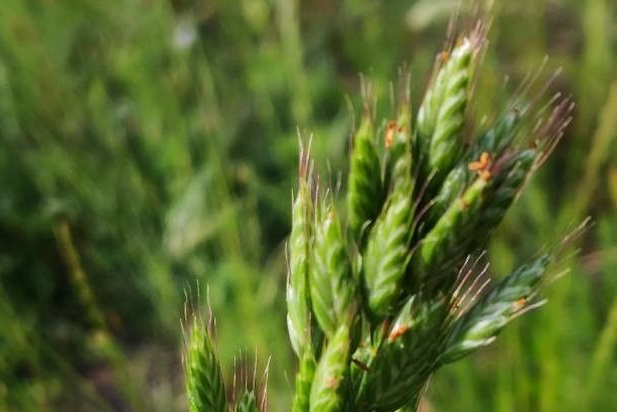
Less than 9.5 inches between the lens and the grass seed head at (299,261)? Yes.
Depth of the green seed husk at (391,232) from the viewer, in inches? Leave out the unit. 5.1
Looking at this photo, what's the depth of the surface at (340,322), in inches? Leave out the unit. 5.1
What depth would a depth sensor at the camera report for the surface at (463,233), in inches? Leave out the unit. 5.2
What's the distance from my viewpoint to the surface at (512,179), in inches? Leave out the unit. 5.4
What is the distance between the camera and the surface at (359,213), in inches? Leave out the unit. 5.4
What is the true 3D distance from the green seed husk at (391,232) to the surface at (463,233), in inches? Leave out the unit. 0.3
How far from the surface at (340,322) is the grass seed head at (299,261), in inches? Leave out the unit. 0.4
